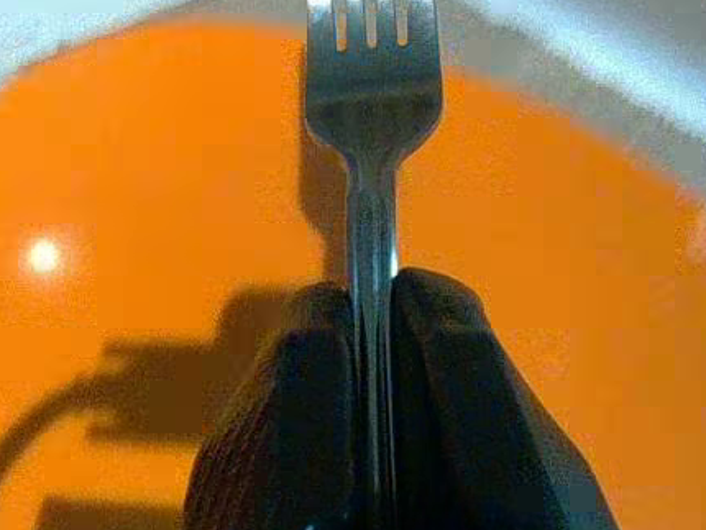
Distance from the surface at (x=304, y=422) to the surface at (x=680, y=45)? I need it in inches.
Around 7.1 inches.

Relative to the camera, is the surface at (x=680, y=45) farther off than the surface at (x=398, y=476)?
Yes.

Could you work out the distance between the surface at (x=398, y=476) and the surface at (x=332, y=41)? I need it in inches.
Around 3.4 inches.

